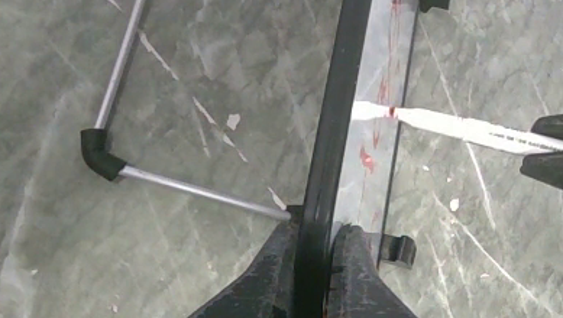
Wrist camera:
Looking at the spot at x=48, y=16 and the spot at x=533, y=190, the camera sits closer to the spot at x=48, y=16.
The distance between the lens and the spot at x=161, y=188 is 30 cm.
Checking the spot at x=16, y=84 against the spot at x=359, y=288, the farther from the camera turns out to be the spot at x=16, y=84.
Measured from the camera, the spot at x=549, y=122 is 24 cm away.
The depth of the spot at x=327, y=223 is 12 cm.
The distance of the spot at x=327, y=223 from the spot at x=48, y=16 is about 22 cm.
